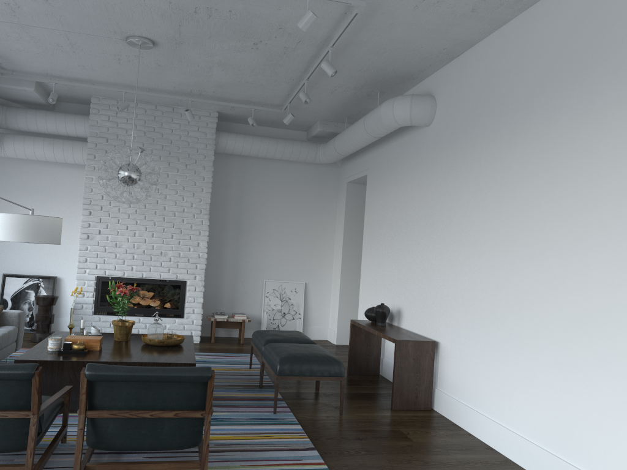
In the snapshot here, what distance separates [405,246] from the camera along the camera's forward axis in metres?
5.85

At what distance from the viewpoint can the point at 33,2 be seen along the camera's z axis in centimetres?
445

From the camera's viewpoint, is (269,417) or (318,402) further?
(318,402)

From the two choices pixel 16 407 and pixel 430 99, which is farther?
pixel 430 99

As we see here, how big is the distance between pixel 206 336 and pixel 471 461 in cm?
509

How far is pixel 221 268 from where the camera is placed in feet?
26.7

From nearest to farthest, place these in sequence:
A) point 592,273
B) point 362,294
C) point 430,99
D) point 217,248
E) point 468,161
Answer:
point 592,273 → point 468,161 → point 430,99 → point 362,294 → point 217,248

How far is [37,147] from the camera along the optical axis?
7126mm

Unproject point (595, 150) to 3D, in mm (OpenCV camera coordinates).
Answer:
(1665, -501, 3207)

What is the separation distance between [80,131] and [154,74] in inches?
71.0

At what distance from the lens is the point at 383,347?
623cm

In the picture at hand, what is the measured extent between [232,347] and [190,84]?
135 inches

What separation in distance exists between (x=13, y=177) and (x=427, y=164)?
18.6 ft

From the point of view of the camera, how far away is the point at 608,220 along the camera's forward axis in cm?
306

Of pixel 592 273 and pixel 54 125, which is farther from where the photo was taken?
pixel 54 125

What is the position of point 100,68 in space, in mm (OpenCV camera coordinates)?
(-2373, -1854, 6055)

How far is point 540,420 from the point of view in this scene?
3497mm

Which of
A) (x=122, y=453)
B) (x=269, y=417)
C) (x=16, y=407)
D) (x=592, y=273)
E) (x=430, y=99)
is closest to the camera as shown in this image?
(x=16, y=407)

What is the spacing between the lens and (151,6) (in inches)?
172

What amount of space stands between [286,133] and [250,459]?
5827mm

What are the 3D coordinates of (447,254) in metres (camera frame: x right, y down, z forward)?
(1.21, 0.17, 4.90)

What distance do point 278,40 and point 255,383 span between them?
327 centimetres

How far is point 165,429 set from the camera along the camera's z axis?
2.86m
